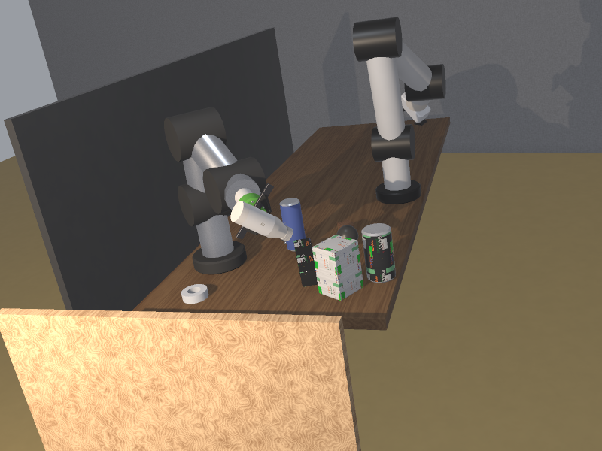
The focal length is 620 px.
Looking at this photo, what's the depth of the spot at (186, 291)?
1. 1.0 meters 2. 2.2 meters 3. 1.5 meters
3

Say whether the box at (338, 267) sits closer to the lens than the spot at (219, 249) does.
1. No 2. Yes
2

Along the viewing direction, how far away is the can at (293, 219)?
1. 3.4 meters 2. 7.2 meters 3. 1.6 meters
3

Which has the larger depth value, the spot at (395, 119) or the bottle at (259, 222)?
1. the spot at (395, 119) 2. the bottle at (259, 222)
1

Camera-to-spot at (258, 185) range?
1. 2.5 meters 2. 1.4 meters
2

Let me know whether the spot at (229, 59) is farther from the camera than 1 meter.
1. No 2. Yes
2

